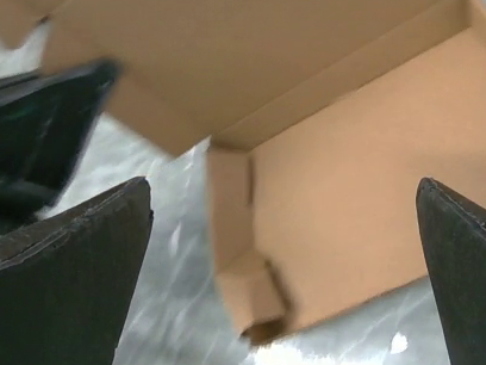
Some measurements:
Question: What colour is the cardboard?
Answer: The cardboard is light brown.

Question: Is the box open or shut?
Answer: The box is open.

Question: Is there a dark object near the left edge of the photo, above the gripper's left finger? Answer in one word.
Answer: Yes

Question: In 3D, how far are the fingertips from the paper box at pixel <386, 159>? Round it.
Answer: approximately 16 cm

